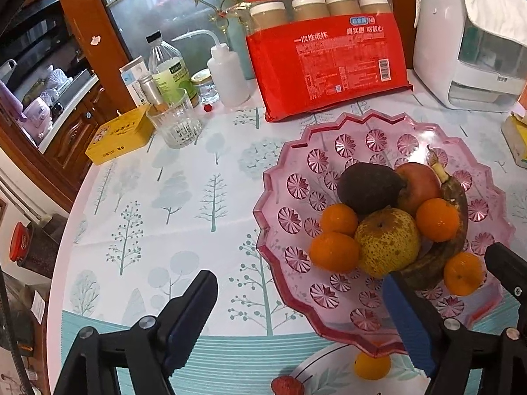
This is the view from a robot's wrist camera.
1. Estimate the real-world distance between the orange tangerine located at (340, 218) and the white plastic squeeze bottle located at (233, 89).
13.3 inches
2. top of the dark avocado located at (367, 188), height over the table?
2.9 inches
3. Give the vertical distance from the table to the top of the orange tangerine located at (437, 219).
3.0 inches
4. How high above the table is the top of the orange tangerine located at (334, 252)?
2.5 inches
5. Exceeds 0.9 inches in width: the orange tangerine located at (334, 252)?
yes
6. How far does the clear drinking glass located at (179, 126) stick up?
3.0 inches
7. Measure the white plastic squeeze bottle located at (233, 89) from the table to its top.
4.8 inches
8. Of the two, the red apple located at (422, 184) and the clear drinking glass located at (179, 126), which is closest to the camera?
the red apple
